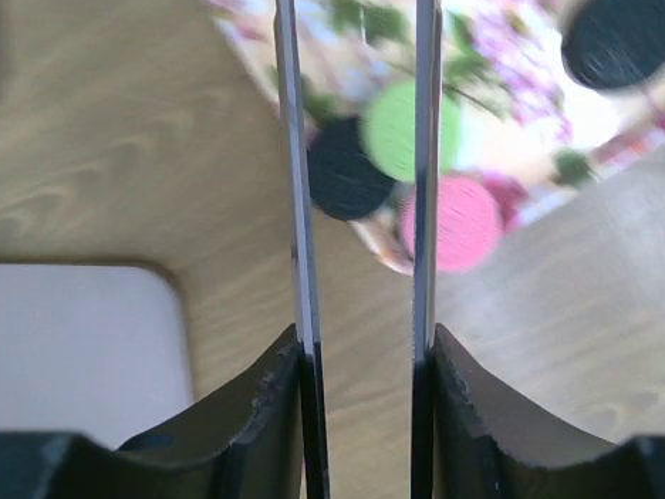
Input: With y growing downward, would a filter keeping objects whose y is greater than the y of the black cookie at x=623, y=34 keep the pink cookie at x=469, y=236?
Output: Yes
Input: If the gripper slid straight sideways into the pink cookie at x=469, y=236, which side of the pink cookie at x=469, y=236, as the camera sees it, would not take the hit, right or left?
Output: Right
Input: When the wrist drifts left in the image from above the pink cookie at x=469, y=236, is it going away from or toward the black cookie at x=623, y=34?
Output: Away from
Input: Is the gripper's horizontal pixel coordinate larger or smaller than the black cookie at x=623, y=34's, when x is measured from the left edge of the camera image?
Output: Smaller
